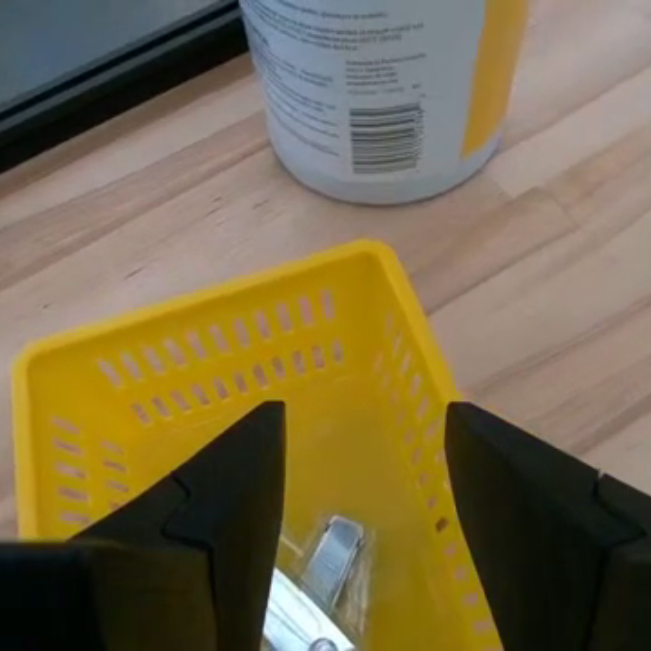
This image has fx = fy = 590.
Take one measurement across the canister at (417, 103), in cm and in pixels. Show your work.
True size ≈ 9.2 cm
Endpoints: (264, 103), (507, 103)
Apparent size = 507 - 264 = 243 px
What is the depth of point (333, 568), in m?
0.175
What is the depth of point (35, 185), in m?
0.274
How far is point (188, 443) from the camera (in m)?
0.205
